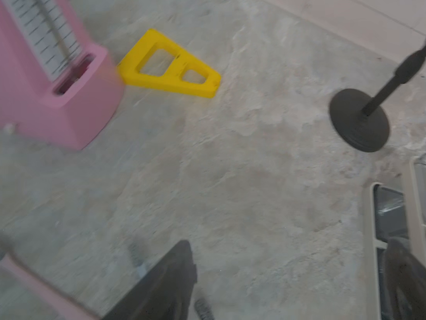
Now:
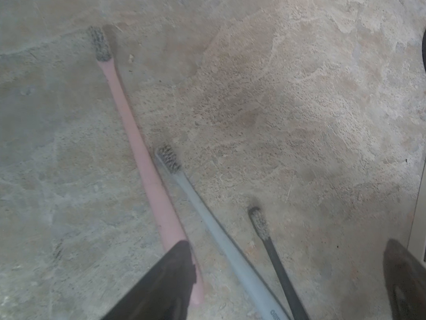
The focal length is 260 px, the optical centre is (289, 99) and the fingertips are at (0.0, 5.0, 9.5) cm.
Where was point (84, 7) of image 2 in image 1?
[22, 199]
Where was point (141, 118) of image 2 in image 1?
[66, 267]
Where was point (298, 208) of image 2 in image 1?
[224, 305]
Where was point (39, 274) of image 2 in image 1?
out of view
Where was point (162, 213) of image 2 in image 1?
out of view
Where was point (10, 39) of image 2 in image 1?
out of view
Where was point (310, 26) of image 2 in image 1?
[214, 142]
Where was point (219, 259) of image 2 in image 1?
out of view
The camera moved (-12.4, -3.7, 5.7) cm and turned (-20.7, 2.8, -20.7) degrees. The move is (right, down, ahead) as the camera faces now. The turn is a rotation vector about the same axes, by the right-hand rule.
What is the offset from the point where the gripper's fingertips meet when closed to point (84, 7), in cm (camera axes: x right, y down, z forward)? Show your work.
In image 1: (22, 199)
Lens distortion: small
With the camera's turn undone = (22, 199) rotated by (20.7, -2.8, 20.7) degrees = (-6, -1)
Shift in x = -6 − 84 = -90 px
Pixels from centre = -6 − 289 = -295 px
Depth = (focal length × move right − pixels from centre × move ahead) / shift = (260 × (-12.4) − (-295) × 5.7) / (-90) = (-3224 − (-1681.5)) / (-90) = -1542.5 / (-90) = 17.1 cm
Right of the camera ≈ -13.5 cm
Down from the camera ≈ -5.7 cm
From the fingertips = (right, down, depth) − fingertips = (-13.5, -5.7, 17.1) − (0.0, 5.0, 9.5) = (-13.5, -10.7, 7.6) cm
Is that point where the fingertips would close? no
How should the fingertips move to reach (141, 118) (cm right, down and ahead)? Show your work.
In image 1: (66, 267)
Lens distortion: small
With the camera's turn undone = (66, 267) rotated by (20.7, -2.8, 20.7) degrees = (40, 79)
Shift in x = 40 − 141 = -101 px
Pixels from centre = 40 − 289 = -249 px
Depth = (focal length × move right − pixels from centre × move ahead) / shift = (260 × (-12.4) − (-249) × 5.7) / (-101) = (-3224 − (-1419.3)) / (-101) = -1804.7 / (-101) = 17.9 cm
Right of the camera ≈ -10.2 cm
Down from the camera ≈ 1.1 cm
From the fingertips = (right, down, depth) − fingertips = (-10.2, 1.1, 17.9) − (0.0, 5.0, 9.5) = (-10.2, -3.9, 8.4) cm
Is that point where the fingertips would close? no
